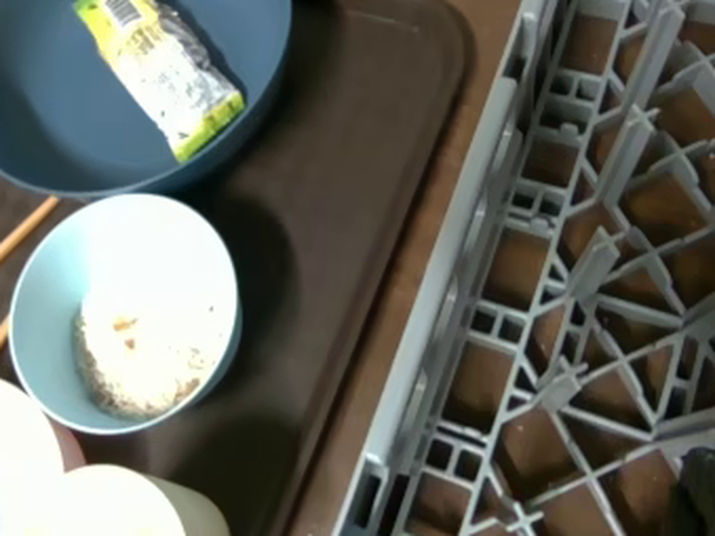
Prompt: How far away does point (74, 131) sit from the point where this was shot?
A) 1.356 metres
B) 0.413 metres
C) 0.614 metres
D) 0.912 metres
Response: B

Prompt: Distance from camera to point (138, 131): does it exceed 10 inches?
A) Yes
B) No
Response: A

